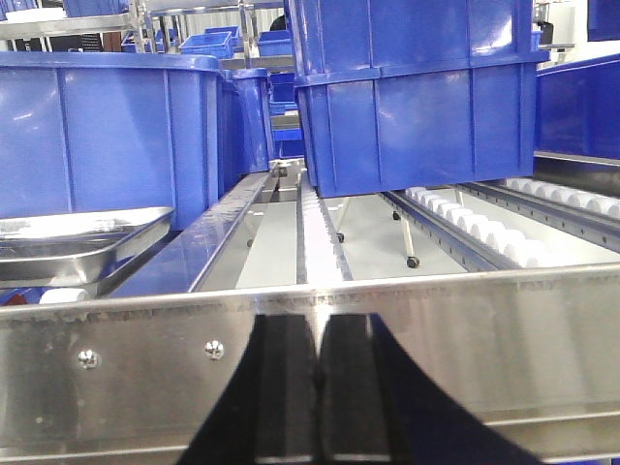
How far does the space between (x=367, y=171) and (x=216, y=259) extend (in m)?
0.40

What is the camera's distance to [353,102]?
0.67 metres

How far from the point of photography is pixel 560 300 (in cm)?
22.4

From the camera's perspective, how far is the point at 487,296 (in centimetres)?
22.1

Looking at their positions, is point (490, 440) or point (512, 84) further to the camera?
point (512, 84)

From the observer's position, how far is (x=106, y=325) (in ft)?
0.73

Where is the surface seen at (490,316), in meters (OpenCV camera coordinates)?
(0.084, 0.046, 0.222)

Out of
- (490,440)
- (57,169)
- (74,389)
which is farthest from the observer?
(57,169)

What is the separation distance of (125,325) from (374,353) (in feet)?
0.53

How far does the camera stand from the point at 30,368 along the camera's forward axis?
215 mm

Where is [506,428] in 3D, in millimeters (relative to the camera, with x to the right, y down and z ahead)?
(92, 99, 223)

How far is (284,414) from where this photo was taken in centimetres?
7.9

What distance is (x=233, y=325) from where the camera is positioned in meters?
0.22

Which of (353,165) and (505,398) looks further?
(353,165)

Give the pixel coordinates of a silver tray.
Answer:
(82,242)

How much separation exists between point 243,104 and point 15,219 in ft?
1.88

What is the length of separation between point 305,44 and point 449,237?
0.33m

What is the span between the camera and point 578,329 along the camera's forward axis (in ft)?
0.74
